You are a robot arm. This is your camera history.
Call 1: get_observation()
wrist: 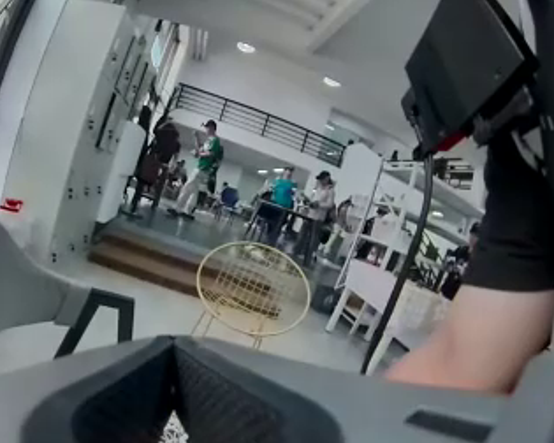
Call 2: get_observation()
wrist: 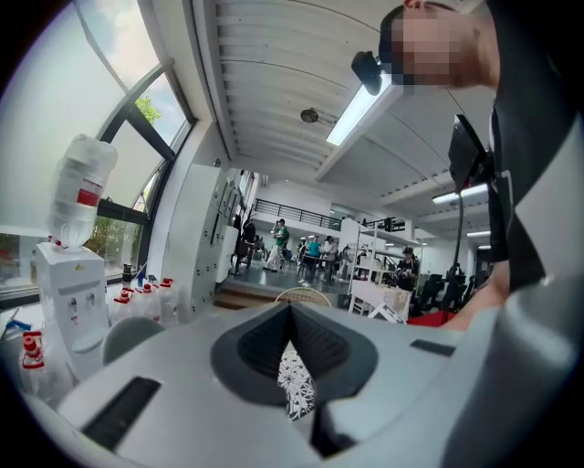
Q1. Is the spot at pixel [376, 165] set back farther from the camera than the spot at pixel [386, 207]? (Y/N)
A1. N

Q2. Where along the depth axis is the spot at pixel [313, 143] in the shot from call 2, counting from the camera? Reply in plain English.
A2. That's 2.02 metres.

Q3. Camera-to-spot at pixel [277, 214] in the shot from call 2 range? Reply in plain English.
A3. Approximately 4.19 metres.

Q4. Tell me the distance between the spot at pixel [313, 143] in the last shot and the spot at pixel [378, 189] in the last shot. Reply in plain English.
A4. My estimate is 1.90 metres.

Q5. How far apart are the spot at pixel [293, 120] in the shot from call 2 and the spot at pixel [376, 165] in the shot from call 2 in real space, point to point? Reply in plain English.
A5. Around 1.64 metres.

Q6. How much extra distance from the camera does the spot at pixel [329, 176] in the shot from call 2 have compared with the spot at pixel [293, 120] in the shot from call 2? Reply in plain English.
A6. Around 1.22 metres, I think.

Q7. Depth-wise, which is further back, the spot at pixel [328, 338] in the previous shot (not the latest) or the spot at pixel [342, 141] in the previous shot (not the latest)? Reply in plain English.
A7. The spot at pixel [342, 141] in the previous shot (not the latest) lies farther out.

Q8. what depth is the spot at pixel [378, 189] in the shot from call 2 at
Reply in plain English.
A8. Looks like 2.83 metres.

